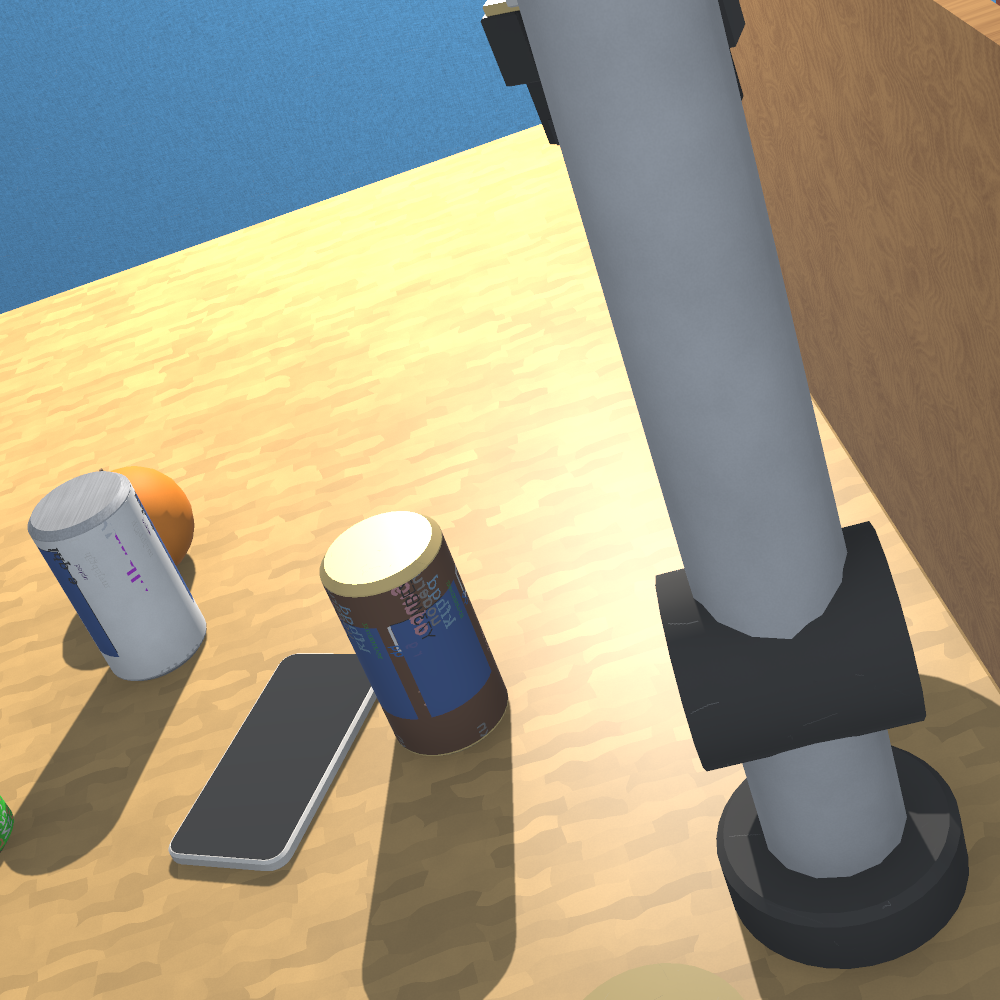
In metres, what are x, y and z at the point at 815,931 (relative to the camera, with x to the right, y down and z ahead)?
(0.128, 0.175, 0.610)

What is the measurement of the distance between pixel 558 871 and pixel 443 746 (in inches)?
4.28

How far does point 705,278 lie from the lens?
485 mm

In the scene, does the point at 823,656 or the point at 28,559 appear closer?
the point at 823,656

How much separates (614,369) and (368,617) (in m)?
0.391

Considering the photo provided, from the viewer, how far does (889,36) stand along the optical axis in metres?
0.880

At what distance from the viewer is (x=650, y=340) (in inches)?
19.76

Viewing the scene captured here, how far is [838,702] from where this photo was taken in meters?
0.552

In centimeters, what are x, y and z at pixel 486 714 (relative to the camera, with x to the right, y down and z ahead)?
(-0.7, 11.4, 79.5)

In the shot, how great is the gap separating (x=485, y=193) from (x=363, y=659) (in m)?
0.735

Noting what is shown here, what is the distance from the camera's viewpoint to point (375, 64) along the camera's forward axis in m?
3.415

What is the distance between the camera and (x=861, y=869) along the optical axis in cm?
61.7

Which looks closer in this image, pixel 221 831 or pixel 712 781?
pixel 712 781

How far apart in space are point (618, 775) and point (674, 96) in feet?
1.291

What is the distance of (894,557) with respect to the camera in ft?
2.694

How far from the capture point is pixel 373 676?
77.9cm

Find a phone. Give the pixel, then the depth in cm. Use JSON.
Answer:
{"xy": [277, 766], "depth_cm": 82.5}

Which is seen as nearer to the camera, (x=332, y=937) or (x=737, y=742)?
(x=737, y=742)
